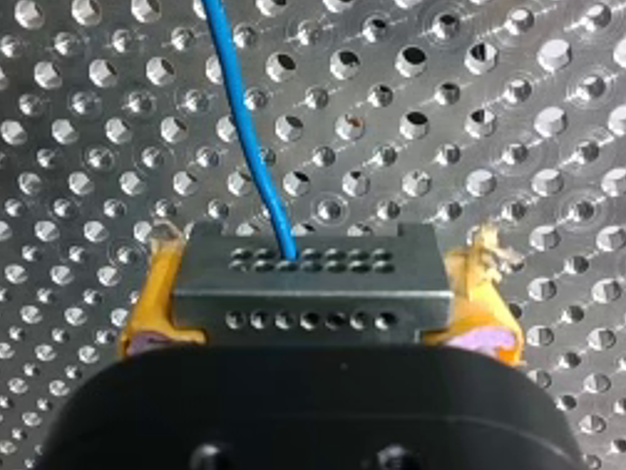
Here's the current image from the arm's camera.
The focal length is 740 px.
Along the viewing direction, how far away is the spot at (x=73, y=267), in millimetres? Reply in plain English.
The depth of the spot at (x=73, y=267) is 290 mm.

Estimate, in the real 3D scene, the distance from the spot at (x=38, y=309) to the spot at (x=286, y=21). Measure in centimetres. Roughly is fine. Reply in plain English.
The distance from the spot at (x=38, y=309) to the spot at (x=286, y=21) is 17 cm.

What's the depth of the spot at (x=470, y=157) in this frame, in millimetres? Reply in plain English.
In camera coordinates, the spot at (x=470, y=157) has a depth of 232 mm.

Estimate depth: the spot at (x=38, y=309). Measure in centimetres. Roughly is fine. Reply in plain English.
The spot at (x=38, y=309) lies at roughly 31 cm from the camera.

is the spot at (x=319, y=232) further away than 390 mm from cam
no

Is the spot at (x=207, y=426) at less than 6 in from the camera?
yes

